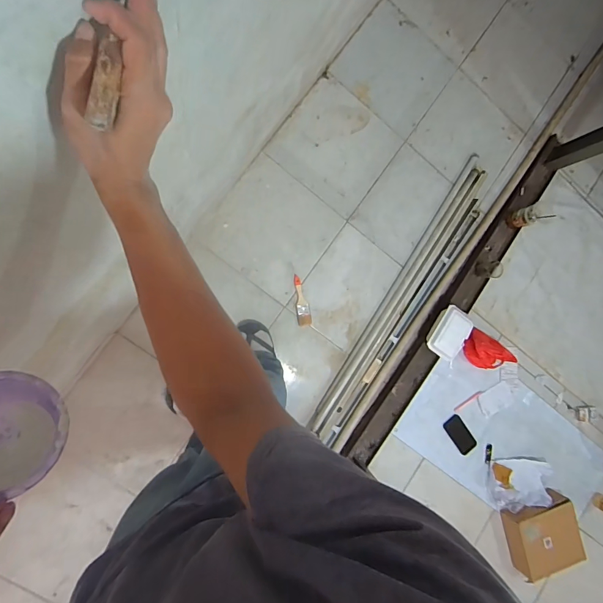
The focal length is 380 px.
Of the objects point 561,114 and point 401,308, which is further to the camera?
point 561,114

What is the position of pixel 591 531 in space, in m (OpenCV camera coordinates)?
(1.209, 0.960, 1.582)

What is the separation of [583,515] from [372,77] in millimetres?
1977

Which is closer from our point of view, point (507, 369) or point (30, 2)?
point (30, 2)

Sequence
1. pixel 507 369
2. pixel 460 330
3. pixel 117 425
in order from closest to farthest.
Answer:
pixel 117 425, pixel 460 330, pixel 507 369

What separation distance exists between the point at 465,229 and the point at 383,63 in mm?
709

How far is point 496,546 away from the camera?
4.946 ft

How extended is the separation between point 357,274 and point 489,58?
3.444 ft

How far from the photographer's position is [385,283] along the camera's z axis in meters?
1.454

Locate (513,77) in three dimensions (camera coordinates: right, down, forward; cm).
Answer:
(86.9, -91.7, 155.7)

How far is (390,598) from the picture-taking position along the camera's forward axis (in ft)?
0.623

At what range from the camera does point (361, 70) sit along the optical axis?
1.421m

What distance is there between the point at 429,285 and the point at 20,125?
4.478ft

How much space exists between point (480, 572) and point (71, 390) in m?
1.269

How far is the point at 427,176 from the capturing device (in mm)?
1474

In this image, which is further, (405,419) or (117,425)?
(405,419)

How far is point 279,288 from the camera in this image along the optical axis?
137.8 centimetres

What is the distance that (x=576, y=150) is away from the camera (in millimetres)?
1467

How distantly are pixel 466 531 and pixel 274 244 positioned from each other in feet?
4.479

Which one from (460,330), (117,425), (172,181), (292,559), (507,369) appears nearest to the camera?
(292,559)

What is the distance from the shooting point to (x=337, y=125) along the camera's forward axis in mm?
1413

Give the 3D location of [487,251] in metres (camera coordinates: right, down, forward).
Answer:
(0.740, -0.200, 1.508)

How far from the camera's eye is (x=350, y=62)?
1.401m
